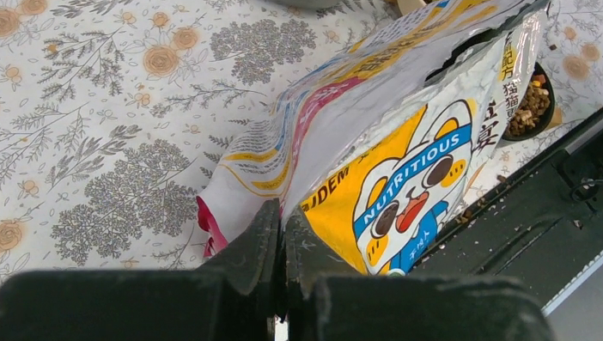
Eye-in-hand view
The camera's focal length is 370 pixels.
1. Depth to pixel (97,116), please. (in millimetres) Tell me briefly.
391 mm from the camera.
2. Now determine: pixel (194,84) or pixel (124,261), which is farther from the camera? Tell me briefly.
I think pixel (194,84).
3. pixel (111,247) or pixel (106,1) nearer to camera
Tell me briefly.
Pixel (111,247), by the look of it.
